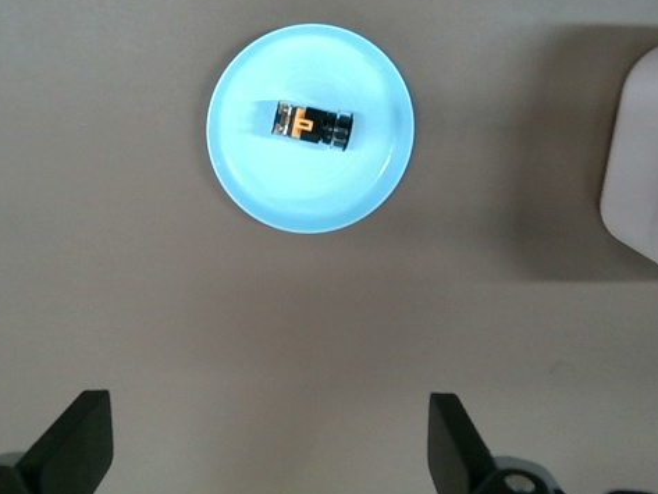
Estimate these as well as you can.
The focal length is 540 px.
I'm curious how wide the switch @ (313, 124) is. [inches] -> 1.1 inches.
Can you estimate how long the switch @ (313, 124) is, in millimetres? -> 65 millimetres.
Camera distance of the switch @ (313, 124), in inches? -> 17.9 inches.
